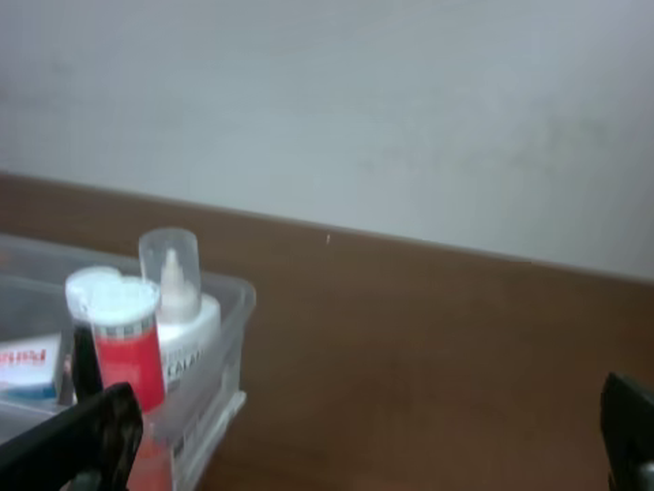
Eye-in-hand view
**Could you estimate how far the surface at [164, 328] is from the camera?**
around 9.9 in

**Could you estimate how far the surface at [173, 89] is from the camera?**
around 24.2 in

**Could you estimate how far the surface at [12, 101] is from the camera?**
around 26.9 in

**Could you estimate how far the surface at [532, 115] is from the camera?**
around 20.3 in

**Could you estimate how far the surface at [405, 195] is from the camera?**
around 23.5 in

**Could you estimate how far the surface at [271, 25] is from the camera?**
around 21.6 in

